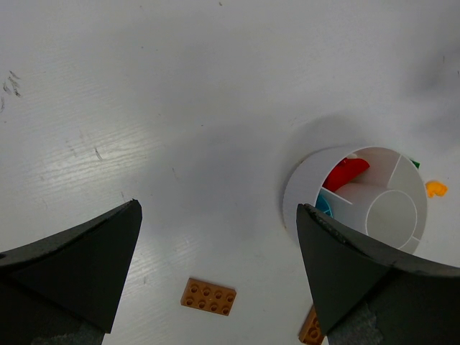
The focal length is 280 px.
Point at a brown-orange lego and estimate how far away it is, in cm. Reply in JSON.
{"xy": [214, 298], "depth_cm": 35.0}
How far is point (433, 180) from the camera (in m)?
0.433
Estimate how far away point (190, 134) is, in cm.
33.6
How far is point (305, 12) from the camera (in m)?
0.361
